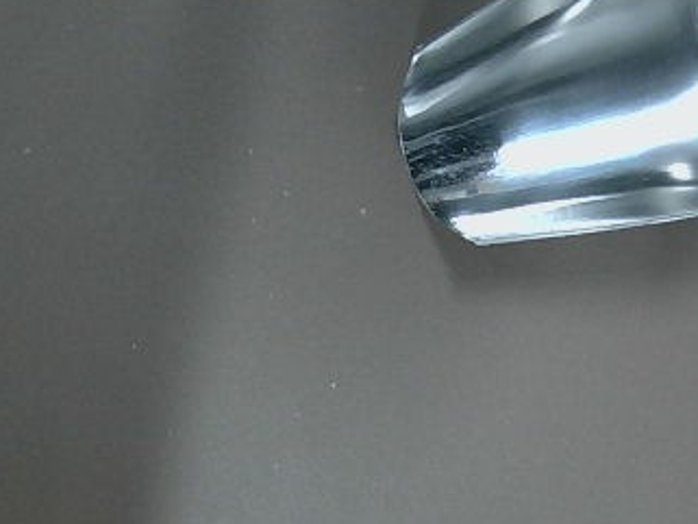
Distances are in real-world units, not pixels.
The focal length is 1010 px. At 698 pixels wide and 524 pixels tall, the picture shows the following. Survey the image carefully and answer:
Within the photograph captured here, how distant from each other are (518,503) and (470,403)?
42 millimetres

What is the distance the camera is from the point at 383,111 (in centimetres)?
36.3

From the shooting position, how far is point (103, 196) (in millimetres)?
363

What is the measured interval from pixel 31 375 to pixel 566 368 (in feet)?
0.618

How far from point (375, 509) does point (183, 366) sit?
8.5 centimetres

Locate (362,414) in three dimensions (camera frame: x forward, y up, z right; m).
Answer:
(0.361, -0.055, 0.005)

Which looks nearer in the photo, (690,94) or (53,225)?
(690,94)

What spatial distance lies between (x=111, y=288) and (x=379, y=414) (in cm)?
10.3

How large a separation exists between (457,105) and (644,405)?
129 millimetres

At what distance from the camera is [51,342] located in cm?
36.3

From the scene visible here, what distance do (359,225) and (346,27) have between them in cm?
6.9

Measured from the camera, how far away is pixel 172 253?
14.29 inches

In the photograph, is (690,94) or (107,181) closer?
(690,94)

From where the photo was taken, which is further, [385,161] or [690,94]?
[385,161]

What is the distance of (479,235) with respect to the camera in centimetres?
35.5

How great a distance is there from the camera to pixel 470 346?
36.2cm

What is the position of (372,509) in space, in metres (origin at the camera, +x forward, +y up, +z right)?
(0.361, -0.090, 0.008)

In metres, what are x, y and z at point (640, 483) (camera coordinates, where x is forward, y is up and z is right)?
(0.360, -0.082, 0.108)

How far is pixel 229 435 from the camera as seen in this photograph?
362 mm

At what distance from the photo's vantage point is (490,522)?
14.19 inches

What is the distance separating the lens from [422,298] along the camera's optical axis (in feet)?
1.188
